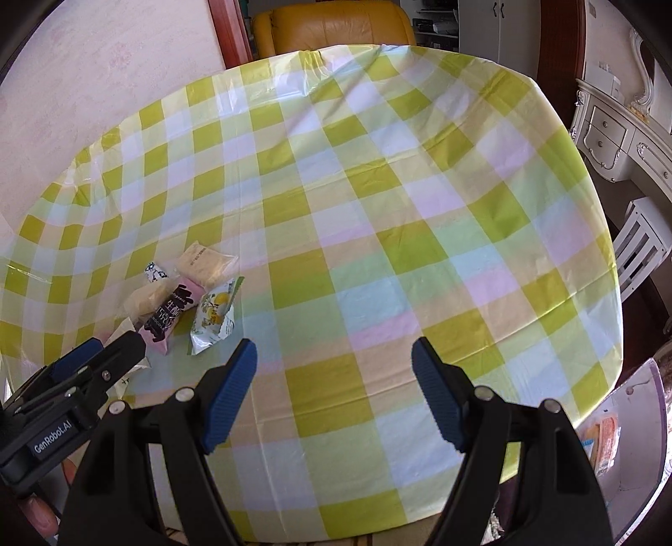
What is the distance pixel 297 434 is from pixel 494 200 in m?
0.294

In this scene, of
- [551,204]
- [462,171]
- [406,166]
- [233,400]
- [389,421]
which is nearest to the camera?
[233,400]

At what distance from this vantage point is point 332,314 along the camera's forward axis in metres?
0.214

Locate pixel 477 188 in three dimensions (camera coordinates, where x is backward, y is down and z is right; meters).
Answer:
(-0.253, -0.101, 0.163)

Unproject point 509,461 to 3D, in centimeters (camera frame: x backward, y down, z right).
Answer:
(-12.1, 13.7, 12.9)

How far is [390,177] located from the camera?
0.294m

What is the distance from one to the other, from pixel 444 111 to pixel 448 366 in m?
0.337

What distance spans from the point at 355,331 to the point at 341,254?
0.266ft

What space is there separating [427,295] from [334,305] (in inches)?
3.16

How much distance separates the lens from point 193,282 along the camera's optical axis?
0.783ft

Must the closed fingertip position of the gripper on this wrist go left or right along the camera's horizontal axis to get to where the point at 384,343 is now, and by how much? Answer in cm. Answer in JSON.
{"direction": "right", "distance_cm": 3.7}

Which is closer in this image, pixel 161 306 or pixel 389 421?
pixel 389 421

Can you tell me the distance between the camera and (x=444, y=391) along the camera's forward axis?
7.6cm

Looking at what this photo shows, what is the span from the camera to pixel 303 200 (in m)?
0.302

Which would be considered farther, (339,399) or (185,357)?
(185,357)

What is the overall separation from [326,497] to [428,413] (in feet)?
0.313

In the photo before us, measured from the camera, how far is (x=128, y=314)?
221mm

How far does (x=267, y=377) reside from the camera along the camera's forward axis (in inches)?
7.40

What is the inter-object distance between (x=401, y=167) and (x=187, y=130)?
1.270 ft

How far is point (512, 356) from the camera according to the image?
0.168 metres

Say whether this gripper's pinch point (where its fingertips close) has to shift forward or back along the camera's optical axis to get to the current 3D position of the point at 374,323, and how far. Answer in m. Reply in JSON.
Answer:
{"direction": "forward", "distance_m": 0.076}

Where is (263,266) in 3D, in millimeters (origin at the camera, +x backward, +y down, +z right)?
(-254, -11, -73)

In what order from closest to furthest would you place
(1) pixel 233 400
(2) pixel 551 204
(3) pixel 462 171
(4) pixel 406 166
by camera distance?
(1) pixel 233 400
(2) pixel 551 204
(3) pixel 462 171
(4) pixel 406 166

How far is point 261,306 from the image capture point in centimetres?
22.6

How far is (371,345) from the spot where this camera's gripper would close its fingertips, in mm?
73

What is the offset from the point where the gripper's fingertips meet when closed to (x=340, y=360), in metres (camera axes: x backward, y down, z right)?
(-0.062, 0.027, 0.003)

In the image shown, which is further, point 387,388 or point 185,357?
point 185,357
